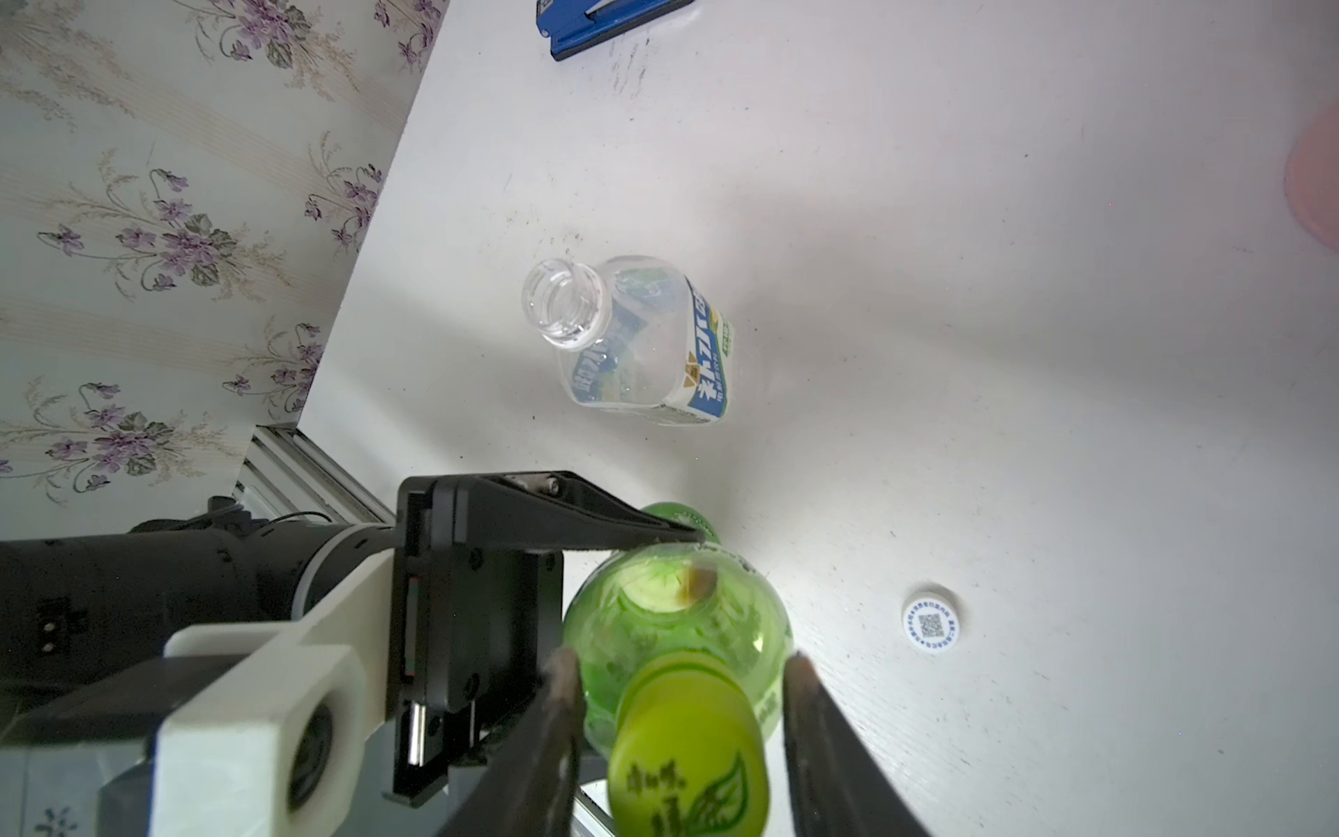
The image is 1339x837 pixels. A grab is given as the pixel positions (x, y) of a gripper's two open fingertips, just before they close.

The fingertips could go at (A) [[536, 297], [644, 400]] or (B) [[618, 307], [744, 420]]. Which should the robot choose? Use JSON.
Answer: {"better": "A", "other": "finger_hits_object"}

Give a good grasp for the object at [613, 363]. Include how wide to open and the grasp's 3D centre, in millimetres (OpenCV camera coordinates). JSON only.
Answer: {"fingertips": [[556, 381], [626, 241]], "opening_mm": 62, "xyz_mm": [-35, -41, 199]}

